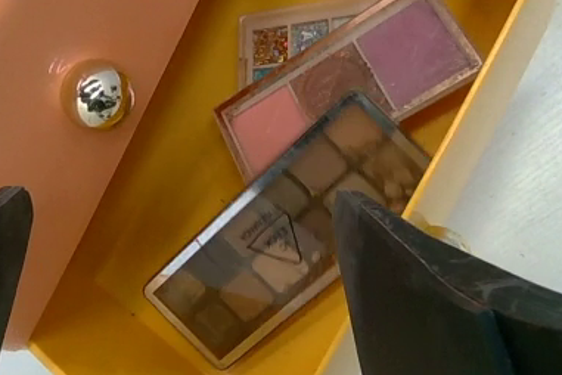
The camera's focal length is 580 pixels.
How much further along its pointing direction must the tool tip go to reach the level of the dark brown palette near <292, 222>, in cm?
4.3 cm
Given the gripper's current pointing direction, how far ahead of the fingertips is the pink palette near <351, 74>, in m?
0.090 m
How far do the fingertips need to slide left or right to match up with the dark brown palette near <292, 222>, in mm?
43 mm to the right
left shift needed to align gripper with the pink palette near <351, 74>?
No
